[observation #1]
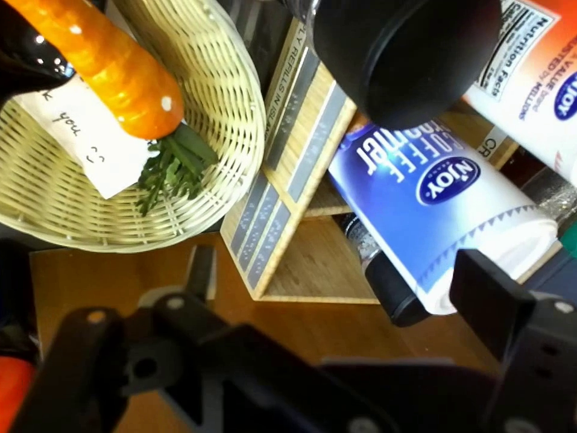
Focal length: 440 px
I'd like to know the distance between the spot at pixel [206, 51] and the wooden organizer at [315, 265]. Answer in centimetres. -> ~23.4 centimetres.
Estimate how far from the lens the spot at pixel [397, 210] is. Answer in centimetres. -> ~24.6 centimetres.
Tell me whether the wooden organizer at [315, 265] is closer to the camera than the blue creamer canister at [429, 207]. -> Nope.
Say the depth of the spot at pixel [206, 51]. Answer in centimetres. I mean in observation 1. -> ~24.1 centimetres.
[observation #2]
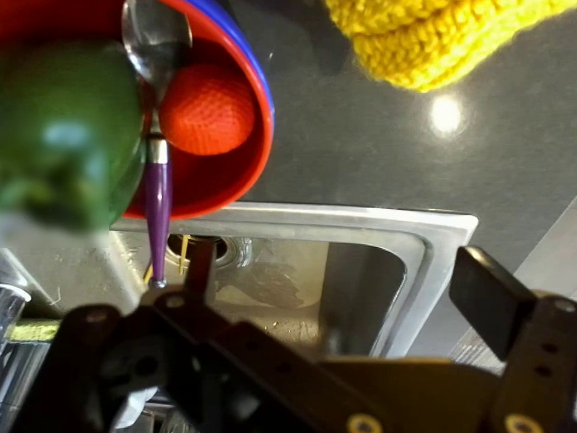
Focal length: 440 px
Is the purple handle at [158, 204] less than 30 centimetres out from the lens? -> Yep.
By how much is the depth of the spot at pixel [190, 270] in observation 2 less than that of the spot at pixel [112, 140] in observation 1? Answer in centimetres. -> 14.4 centimetres.
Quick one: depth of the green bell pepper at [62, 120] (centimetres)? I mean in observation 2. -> ~15.9 centimetres.
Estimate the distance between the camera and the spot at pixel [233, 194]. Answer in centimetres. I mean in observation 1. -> ~32.3 centimetres.
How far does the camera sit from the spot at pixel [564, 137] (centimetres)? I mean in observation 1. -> ~18.9 centimetres.
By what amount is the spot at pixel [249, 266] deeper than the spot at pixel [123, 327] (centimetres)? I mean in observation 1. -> ~26.7 centimetres.
